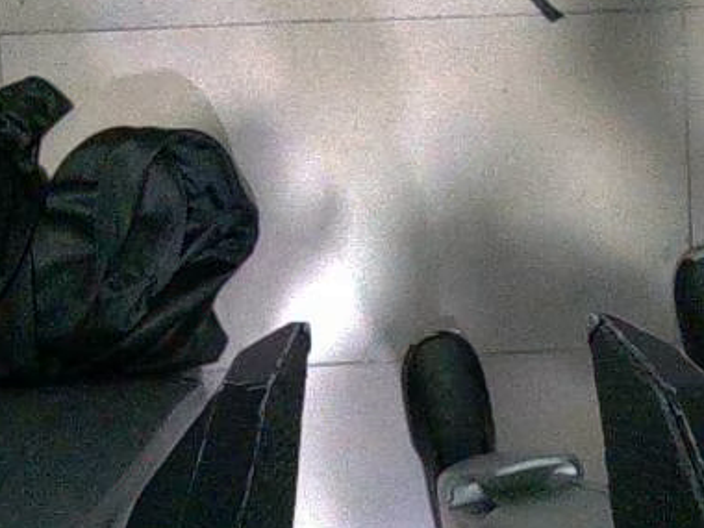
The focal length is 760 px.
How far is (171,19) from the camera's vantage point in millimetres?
632

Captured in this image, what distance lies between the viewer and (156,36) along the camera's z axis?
63.2 centimetres

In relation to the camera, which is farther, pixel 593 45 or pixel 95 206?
pixel 593 45

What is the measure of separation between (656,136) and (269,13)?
13.68 inches

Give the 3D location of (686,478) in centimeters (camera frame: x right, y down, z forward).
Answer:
(3.5, 2.2, 8.0)

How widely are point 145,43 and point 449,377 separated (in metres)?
0.373

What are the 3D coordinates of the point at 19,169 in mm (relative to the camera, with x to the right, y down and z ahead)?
(-261, -74, 593)

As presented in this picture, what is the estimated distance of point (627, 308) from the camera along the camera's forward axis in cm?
65.6

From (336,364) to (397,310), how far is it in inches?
2.73

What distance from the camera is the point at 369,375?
652 mm

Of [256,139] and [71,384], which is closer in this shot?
[71,384]

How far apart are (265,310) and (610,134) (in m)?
0.332

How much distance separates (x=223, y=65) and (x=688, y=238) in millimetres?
426

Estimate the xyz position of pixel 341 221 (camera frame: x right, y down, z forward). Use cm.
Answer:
(-0.9, -3.7, 64.5)

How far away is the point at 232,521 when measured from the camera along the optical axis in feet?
0.245

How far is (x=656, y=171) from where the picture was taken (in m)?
0.653

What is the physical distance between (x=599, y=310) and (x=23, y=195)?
0.476m

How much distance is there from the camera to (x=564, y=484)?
0.333m

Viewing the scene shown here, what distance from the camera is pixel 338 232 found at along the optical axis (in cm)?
64.5

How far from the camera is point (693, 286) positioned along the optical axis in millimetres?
642

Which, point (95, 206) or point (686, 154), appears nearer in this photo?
point (95, 206)
